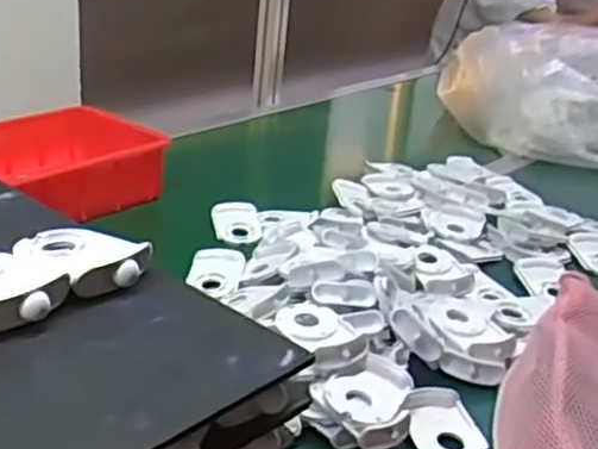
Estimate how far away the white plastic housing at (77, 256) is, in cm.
45.7
